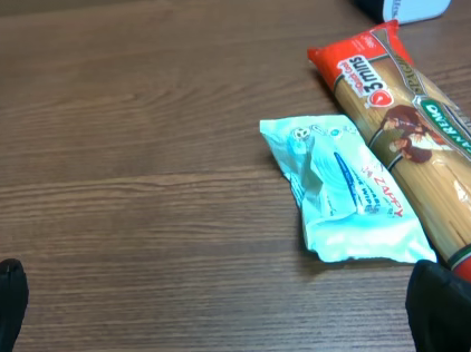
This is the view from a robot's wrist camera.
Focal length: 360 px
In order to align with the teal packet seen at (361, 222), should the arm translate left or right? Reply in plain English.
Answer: Right, that's it.
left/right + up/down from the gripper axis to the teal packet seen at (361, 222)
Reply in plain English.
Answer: You'd move 0.098m to the right and 0.071m down.
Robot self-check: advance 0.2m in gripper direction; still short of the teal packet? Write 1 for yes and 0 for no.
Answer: 0
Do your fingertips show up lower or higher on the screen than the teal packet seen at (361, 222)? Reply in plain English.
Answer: The fingertips are lower in the photo.
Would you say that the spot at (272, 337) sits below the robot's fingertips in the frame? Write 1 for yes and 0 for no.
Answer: 1.
